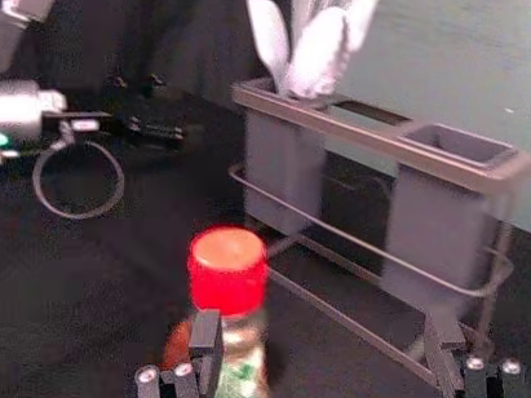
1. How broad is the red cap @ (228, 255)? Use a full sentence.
The real-world width of the red cap @ (228, 255) is close to 3.1 centimetres.
